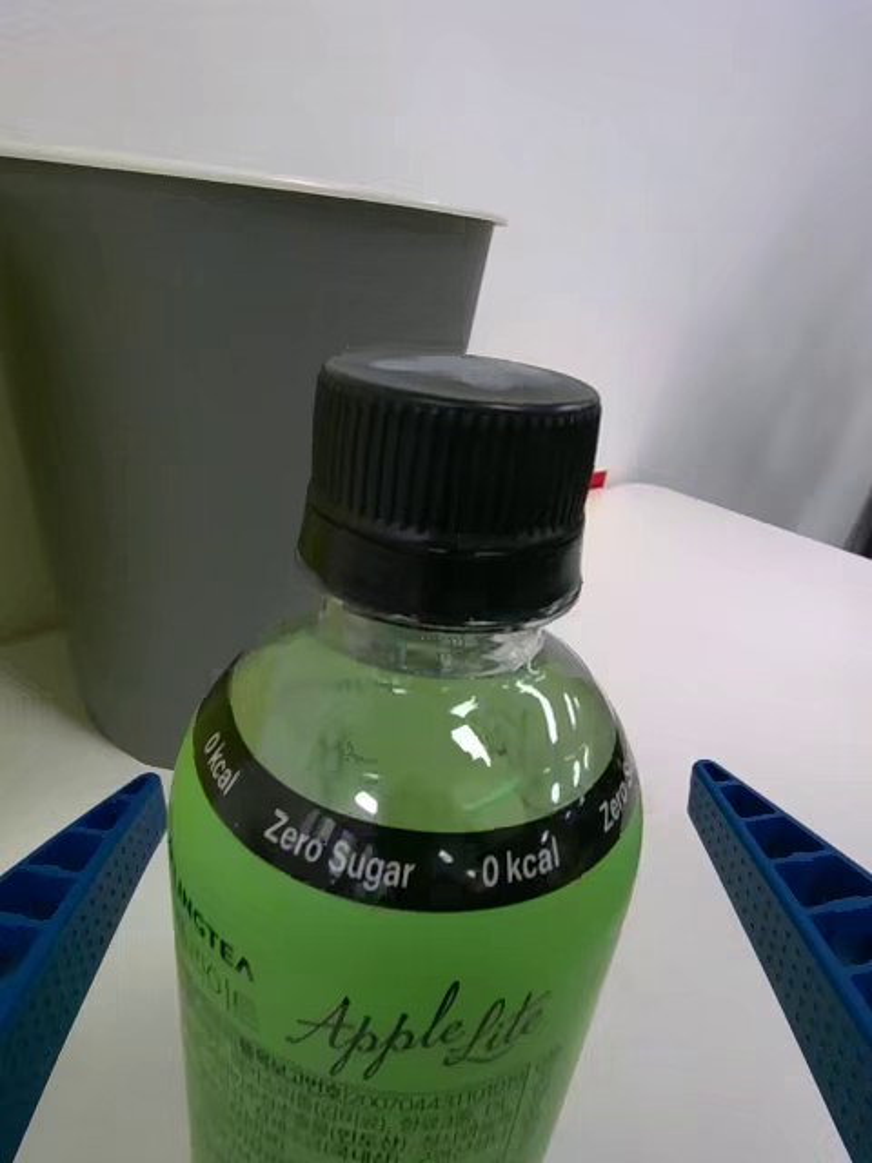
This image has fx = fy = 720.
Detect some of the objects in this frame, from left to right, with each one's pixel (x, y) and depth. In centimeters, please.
1. gray trash bin: [164, 337], 21.6 cm
2. red object: [598, 478], 72.1 cm

